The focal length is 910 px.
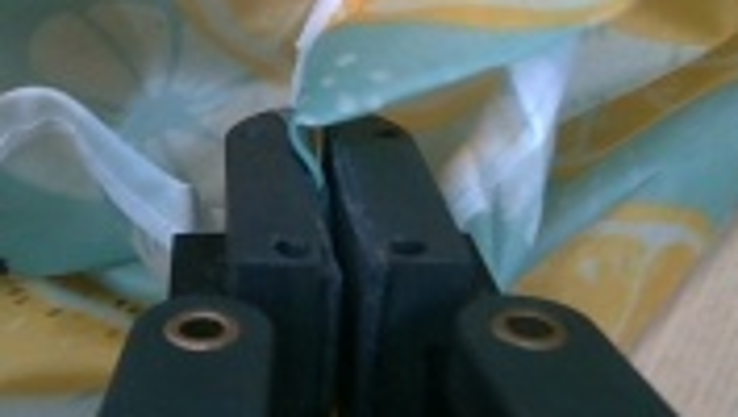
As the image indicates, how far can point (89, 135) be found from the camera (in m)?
0.110

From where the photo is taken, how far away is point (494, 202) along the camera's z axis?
112mm

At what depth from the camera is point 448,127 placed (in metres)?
0.115

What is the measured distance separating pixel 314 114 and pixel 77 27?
0.165 feet

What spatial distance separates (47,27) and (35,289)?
0.039m

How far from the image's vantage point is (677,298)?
0.130 m

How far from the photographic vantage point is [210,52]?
0.132 m

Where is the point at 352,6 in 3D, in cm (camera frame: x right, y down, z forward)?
(-0.2, -2.4, 10.7)

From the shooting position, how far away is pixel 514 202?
4.37 inches

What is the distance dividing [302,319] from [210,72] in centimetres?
6.4

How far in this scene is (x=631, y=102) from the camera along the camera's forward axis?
0.491 feet

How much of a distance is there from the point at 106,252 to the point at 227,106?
0.029 meters

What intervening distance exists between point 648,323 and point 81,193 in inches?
3.04

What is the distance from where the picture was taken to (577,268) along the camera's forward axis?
0.424 ft

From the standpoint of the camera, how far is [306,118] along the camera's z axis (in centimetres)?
10.4

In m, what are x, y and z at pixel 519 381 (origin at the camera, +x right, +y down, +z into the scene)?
(0.010, 0.012, 0.069)

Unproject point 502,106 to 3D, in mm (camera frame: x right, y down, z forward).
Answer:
(15, -12, 111)
